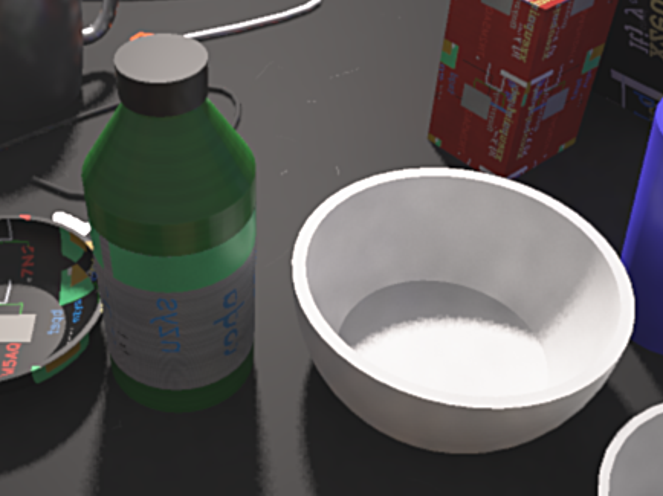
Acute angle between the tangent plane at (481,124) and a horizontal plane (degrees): 90
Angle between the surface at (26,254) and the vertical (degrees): 48
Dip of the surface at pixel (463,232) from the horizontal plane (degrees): 71
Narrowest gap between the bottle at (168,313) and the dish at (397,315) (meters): 0.015
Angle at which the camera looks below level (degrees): 43
